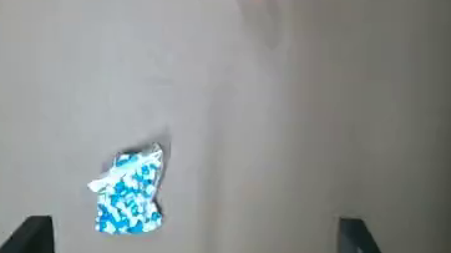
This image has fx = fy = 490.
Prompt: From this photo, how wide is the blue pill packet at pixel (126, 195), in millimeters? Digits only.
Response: 90

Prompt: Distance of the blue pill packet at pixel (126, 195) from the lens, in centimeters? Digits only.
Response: 59.9

